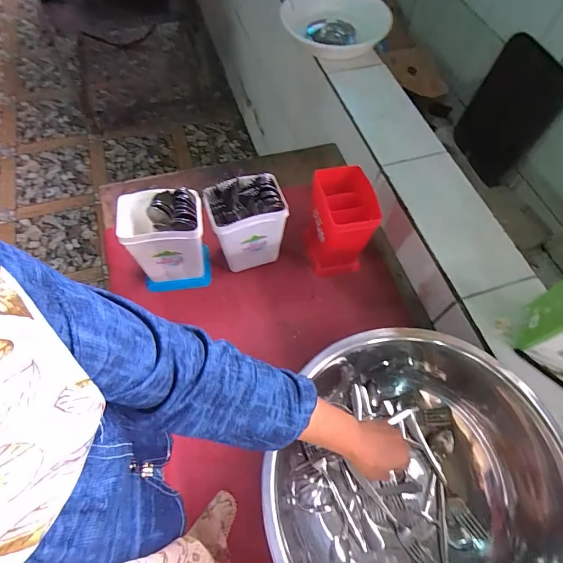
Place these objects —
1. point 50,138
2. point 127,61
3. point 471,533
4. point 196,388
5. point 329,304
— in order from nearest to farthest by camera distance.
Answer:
point 196,388
point 471,533
point 329,304
point 50,138
point 127,61

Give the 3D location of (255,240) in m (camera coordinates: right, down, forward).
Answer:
(-0.044, -0.070, 0.623)

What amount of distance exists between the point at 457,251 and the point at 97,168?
1.56 meters

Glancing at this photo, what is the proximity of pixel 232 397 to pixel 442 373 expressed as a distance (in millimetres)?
343

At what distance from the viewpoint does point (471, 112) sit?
1795mm

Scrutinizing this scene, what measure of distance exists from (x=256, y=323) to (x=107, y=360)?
0.44 m

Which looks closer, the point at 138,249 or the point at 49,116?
the point at 138,249

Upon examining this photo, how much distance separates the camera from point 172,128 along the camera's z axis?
68.55 inches

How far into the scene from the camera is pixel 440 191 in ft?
2.37

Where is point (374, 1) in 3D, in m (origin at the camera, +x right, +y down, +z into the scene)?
(0.213, -0.643, 0.848)

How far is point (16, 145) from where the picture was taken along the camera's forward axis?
165.0cm

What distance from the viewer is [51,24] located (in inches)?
53.31

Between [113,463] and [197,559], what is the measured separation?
289 millimetres

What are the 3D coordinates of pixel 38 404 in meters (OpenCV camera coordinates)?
(-0.100, 0.051, 0.149)

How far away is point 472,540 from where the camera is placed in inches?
19.15

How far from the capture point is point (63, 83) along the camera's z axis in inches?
70.09

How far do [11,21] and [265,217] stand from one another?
2342mm

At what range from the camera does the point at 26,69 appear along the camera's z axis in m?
1.86

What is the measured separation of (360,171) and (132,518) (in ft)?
1.84

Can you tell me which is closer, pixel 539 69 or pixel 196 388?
pixel 196 388

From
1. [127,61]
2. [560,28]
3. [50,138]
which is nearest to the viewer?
[560,28]

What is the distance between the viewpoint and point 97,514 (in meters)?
0.23
